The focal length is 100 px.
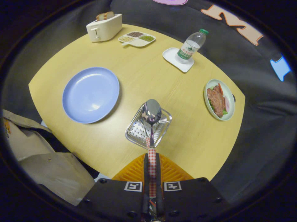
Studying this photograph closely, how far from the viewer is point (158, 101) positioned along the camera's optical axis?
33.8cm

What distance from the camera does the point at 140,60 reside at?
1.186ft

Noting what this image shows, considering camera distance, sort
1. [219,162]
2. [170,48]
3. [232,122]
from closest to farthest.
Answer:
[219,162], [232,122], [170,48]

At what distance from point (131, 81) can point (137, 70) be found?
62 millimetres

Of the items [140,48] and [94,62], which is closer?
[94,62]

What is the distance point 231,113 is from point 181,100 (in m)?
0.248

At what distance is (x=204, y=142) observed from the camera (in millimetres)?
326

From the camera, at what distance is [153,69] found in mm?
360

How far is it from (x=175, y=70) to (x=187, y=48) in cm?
12.2

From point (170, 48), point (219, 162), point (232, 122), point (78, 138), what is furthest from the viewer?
point (170, 48)

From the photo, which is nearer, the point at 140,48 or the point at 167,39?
the point at 140,48

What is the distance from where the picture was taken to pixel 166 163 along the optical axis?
109mm

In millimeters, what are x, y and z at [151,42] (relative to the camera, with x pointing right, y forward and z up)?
(10, 394, 396)

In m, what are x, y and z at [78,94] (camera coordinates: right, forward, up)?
(-0.251, 0.297, 0.073)

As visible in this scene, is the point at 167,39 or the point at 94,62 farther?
the point at 167,39

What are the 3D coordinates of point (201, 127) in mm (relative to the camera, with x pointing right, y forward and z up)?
(195, 336, -71)

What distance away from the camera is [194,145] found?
32.0 centimetres

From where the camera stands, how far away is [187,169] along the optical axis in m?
0.300

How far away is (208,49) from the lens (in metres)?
0.399

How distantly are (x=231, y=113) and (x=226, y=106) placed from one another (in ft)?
0.163

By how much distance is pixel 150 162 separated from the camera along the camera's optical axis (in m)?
0.118

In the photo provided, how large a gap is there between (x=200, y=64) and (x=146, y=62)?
10.59 inches

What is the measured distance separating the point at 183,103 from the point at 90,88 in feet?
1.101
